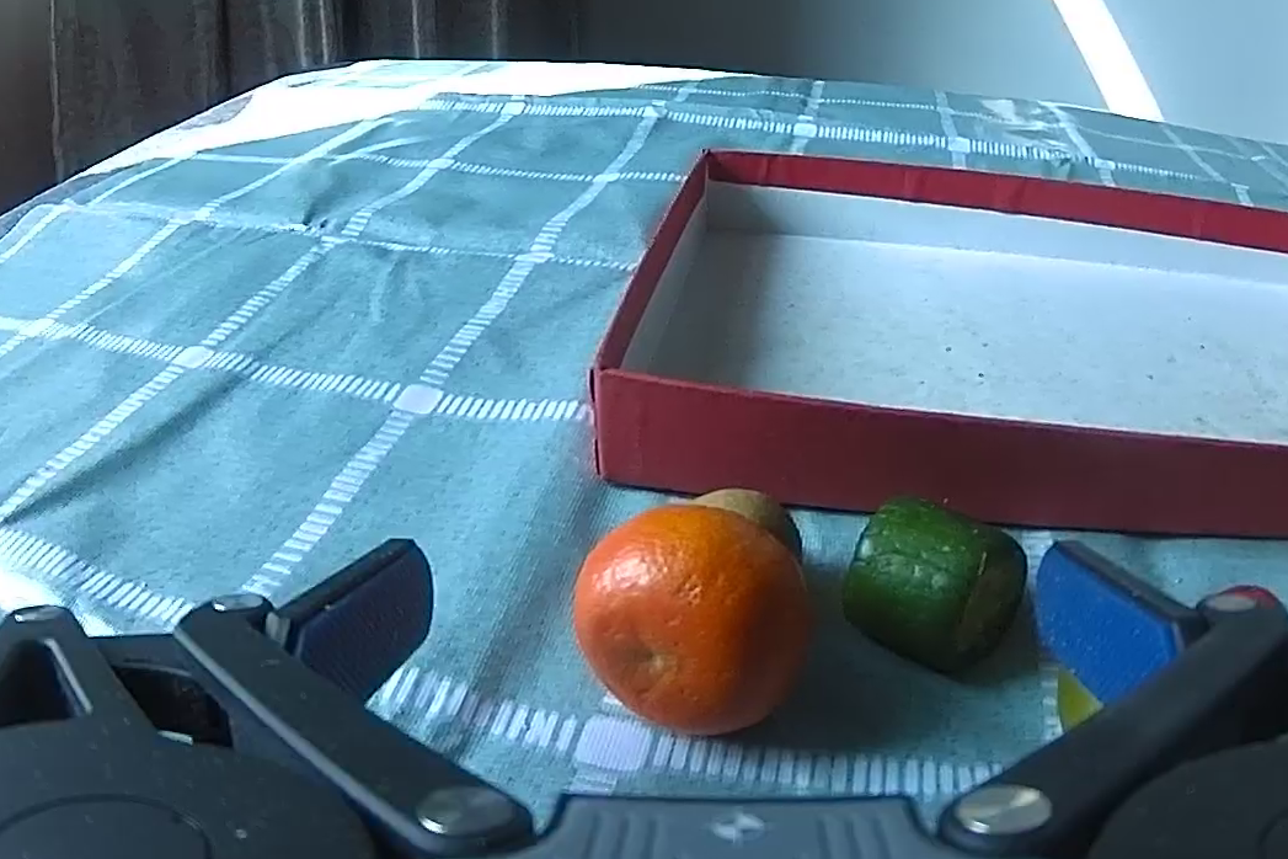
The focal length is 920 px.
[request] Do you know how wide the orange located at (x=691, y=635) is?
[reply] Roughly 4.3 cm.
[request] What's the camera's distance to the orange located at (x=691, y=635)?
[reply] Roughly 14.9 cm.
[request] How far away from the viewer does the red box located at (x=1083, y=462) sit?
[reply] Roughly 20.8 cm.
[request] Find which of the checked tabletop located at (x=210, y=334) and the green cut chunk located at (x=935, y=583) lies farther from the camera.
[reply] The checked tabletop.
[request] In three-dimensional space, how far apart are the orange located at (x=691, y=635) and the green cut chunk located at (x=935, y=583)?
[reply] Roughly 5.3 cm.
